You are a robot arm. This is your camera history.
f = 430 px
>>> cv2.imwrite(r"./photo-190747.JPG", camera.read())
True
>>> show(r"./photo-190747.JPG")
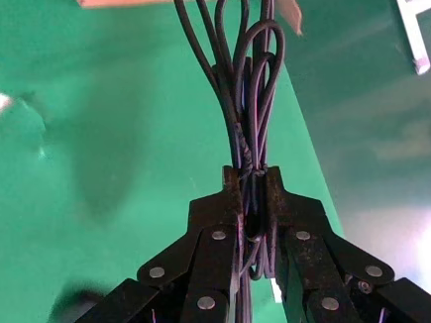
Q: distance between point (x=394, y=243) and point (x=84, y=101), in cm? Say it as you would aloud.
forty-four centimetres

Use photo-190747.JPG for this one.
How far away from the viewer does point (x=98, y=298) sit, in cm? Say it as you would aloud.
thirty-six centimetres

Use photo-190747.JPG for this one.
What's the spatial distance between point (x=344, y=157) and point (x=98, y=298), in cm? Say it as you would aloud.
thirty-four centimetres

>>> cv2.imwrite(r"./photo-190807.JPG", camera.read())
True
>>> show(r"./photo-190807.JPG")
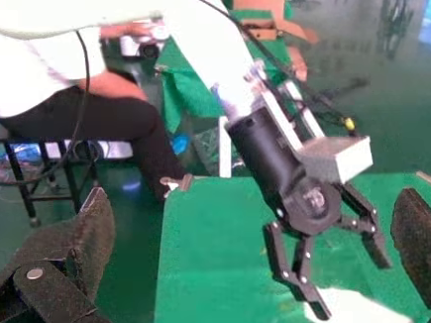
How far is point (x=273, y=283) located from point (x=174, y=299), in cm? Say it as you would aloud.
fourteen centimetres

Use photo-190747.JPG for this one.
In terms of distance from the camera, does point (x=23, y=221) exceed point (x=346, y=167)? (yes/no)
no

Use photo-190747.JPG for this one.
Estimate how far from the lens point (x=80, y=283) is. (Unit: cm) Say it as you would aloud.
thirty-six centimetres

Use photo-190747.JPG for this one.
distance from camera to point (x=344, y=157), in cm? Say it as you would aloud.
fifty-four centimetres

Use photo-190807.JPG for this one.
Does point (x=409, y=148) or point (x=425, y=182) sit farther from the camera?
point (x=409, y=148)

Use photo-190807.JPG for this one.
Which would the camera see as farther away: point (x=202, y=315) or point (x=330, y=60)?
point (x=330, y=60)

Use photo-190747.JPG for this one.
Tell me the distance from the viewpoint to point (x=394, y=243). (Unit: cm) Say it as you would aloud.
fifty-eight centimetres

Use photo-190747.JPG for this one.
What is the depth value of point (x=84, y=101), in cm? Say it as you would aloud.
thirty-seven centimetres

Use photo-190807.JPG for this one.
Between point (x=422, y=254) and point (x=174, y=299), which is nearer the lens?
point (x=422, y=254)

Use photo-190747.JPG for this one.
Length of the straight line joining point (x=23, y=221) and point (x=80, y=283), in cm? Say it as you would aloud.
seven centimetres

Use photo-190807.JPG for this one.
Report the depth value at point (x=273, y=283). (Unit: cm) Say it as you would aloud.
sixty-two centimetres

